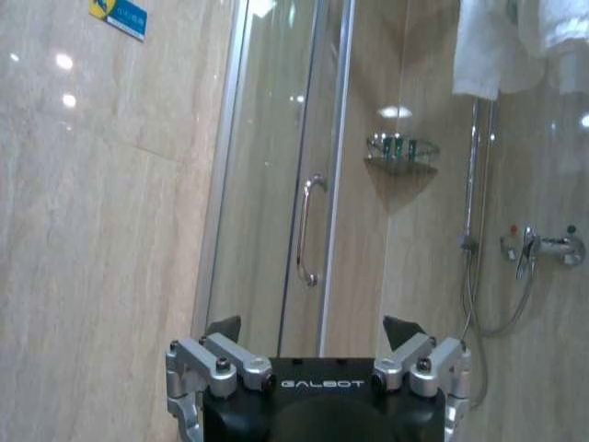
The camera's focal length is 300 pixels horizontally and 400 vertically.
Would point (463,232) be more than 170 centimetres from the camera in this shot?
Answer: No.
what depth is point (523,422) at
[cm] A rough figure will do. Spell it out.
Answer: Ninety centimetres.
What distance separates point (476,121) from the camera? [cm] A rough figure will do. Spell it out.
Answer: One hundred eleven centimetres.
